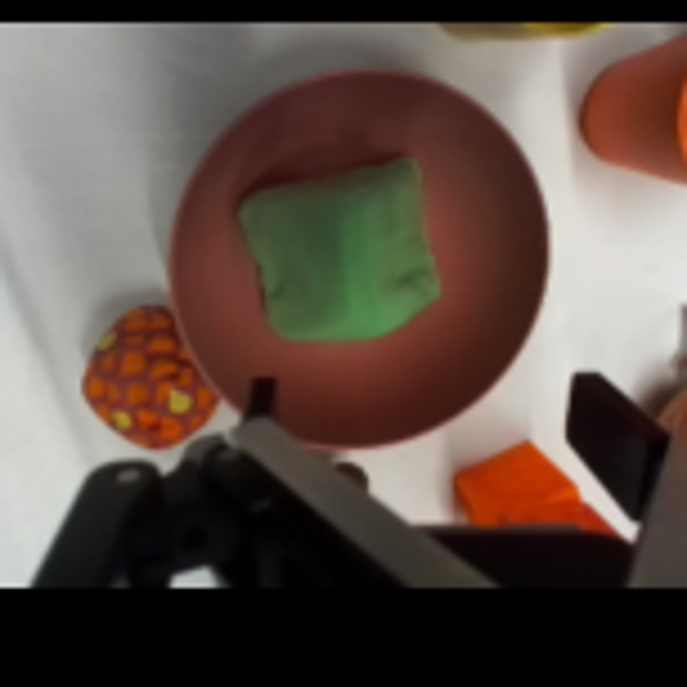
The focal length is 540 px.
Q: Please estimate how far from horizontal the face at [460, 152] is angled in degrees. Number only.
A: 64
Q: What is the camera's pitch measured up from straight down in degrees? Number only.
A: 23
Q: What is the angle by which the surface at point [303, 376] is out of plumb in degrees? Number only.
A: 34
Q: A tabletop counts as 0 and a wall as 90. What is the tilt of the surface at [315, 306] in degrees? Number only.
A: 36
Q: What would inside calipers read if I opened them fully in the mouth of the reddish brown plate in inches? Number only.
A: 6.5
